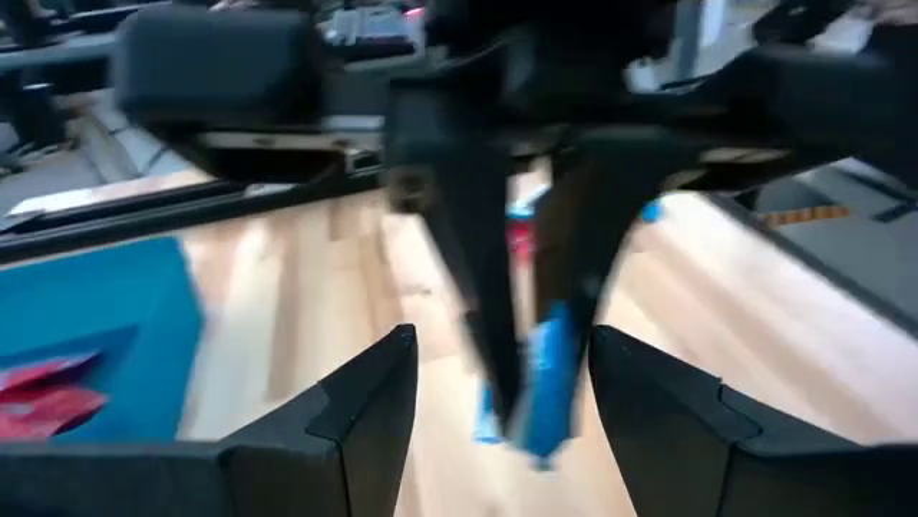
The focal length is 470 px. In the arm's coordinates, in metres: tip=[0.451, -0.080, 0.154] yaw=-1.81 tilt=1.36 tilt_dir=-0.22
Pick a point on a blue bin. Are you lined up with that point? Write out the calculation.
Blue bin: at (106, 300)
Where the gripper would land, going straight down: (506, 357)
Offset right in the picture ≈ -0.304 m
Offset up in the picture ≈ 0.209 m
Picture right, in the arm's axes = (cos(yaw), sin(yaw)) = (cos(-1.81), sin(-1.81)) = (-0.237, -0.972)
Picture up, in the arm's axes = (-sin(yaw), cos(yaw)) = (0.972, -0.237)
Move = offset right × picture right + offset up × picture up = -0.304 × (-0.237, -0.972) + 0.209 × (0.972, -0.237) = (0.275, 0.246) m
Goal = tip + move = (0.451, -0.080) + (0.275, 0.246) = (0.726, 0.166) m
Length of the move = √(0.275² + 0.246²) = 0.369 m
Lined up (within 0.02 m)? 0.369 ≥ 0.02, so no
